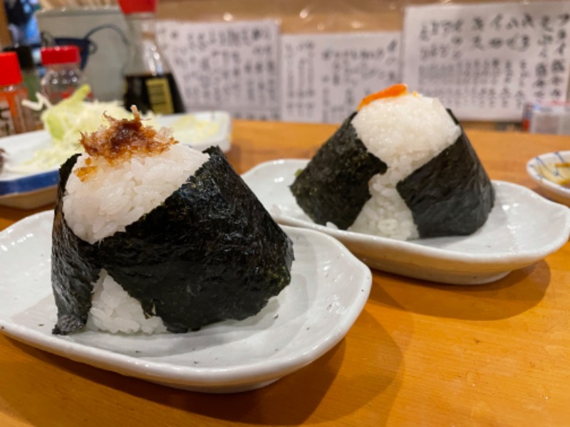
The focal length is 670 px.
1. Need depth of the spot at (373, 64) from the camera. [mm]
Close to 758 millimetres.
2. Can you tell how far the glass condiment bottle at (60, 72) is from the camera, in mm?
595 millimetres.
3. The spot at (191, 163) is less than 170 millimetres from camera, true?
no
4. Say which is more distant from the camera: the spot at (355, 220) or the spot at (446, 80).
The more distant is the spot at (446, 80).
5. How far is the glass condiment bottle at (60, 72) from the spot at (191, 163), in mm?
Best guess: 308 millimetres.
